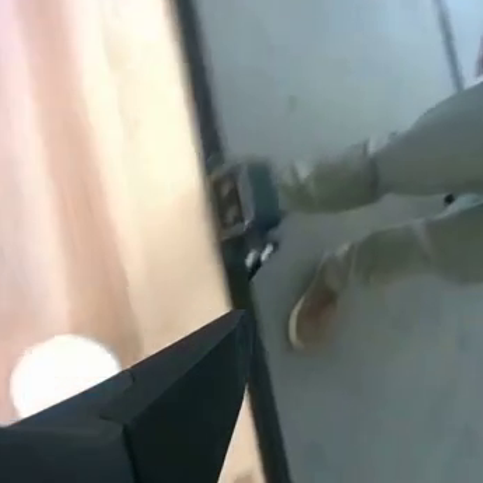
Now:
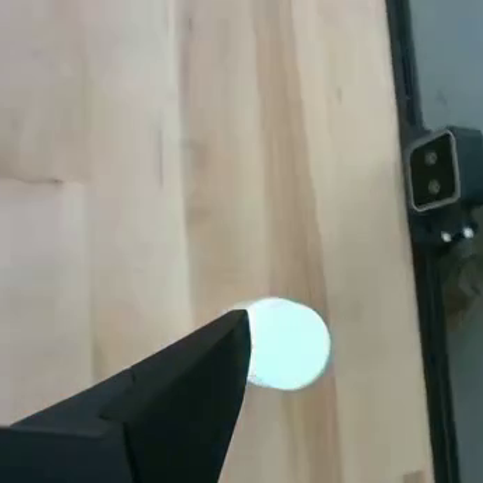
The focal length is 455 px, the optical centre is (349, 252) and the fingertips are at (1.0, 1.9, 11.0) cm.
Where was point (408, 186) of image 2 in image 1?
[215, 211]
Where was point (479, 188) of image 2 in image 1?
[270, 213]
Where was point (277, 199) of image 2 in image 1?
[72, 239]
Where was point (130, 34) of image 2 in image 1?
out of view
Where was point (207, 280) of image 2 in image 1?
out of view
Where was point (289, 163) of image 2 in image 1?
[83, 204]
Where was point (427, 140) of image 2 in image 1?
[223, 172]
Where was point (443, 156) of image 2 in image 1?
[233, 189]
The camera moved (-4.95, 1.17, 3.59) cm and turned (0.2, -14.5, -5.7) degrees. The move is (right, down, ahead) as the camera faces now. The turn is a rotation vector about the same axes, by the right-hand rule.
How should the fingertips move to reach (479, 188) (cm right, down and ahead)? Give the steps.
Same point in image 1: (270, 213)
Lens distortion: small
With the camera's turn undone = (270, 213) rotated by (-0.2, 14.5, 5.7) degrees = (390, 213)
Disparity in x = 390 − 479 = -89 px
Pixels from centre = 390 − 349 = 41 px
Depth = (focal length × move right − pixels from centre × move ahead) / disparity = (455 × (-4.95) − 41 × 3.59) / (-89) = (-2252.25 − 147.19) / (-89) = -2399.44 / (-89) = 27.0 cm
Right of the camera = (x − centre x) × depth / focal length = (479 − 349) × 27.0 / 455 = 7.7 cm
Down from the camera = (y − centre y) × depth / focal length = (188 − 252) × 27.0 / 455 = -3.8 cm
From the fingertips = (right, down, depth) − fingertips = (7.7, -3.8, 27.0) − (1.0, 1.9, 11.0) = (6.7, -5.7, 16.0) cm
Between the fingers? no
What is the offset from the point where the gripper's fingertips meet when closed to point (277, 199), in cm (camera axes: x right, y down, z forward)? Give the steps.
Same point in image 1: (72, 239)
Lens distortion: small
With the camera's turn undone = (72, 239) rotated by (-0.2, 14.5, 5.7) degrees = (213, 223)
Disparity in x = 213 − 277 = -64 px
Pixels from centre = 213 − 349 = -136 px
Depth = (focal length × move right − pixels from centre × move ahead) / disparity = (455 × (-4.95) − (-136) × 3.59) / (-64) = (-2252.25 − (-488.24)) / (-64) = -1764.01 / (-64) = 27.6 cm
Right of the camera = (x − centre x) × depth / focal length = (277 − 349) × 27.6 / 455 = -4.4 cm
Down from the camera = (y − centre y) × depth / focal length = (199 − 252) × 27.6 / 455 = -3.2 cm
From the fingertips = (right, down, depth) − fingertips = (-4.4, -3.2, 27.6) − (1.0, 1.9, 11.0) = (-5.4, -5.1, 16.6) cm
Between the fingers? no
